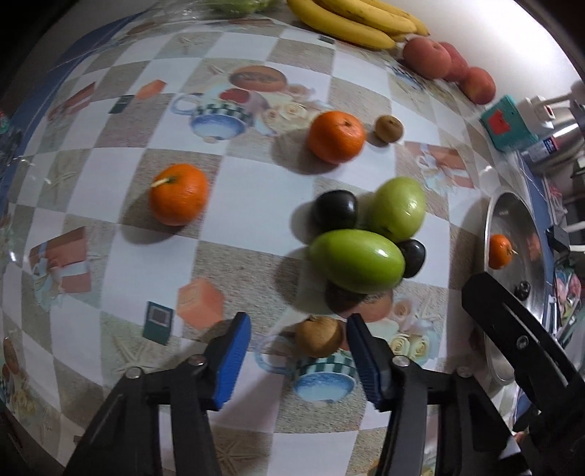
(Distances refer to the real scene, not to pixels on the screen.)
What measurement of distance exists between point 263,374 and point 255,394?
0.01 metres

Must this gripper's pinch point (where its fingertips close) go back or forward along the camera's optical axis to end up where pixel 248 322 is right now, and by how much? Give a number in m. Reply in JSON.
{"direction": "back", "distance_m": 0.021}

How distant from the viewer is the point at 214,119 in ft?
0.46

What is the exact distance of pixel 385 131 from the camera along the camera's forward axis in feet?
0.50

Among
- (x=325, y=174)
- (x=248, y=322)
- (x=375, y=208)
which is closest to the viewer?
(x=248, y=322)

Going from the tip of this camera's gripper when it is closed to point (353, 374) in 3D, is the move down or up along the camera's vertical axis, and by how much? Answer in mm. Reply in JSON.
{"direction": "down", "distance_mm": 45}

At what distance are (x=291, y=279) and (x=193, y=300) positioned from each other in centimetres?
6.2

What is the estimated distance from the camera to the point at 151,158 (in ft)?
0.42

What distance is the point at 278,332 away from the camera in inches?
5.17

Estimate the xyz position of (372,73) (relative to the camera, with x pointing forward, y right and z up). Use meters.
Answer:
(0.179, 0.086, 0.209)

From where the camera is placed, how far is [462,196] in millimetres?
181

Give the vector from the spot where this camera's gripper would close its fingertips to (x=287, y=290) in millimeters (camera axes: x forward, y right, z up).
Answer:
(6, -5, 15)

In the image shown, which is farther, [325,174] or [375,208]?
[325,174]

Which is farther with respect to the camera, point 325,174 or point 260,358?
point 325,174

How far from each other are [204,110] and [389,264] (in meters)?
0.18

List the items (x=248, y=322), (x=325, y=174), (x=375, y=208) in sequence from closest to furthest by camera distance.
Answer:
(x=248, y=322), (x=375, y=208), (x=325, y=174)

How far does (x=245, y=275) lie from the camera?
133mm

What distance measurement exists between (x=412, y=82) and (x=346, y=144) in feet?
0.67

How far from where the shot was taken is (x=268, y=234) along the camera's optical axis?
139 mm

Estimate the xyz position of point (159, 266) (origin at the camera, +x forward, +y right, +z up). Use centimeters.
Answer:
(12.2, -8.5, -0.5)

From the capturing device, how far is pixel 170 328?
11.8 centimetres

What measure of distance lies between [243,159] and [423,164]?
0.525 ft

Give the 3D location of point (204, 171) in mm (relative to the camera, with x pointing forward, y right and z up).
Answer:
(136, -62, 59)

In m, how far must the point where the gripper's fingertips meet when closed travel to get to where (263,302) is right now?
0.02

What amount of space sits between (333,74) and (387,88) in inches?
2.53

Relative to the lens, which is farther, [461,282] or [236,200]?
[461,282]

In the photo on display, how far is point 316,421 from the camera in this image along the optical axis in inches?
5.04
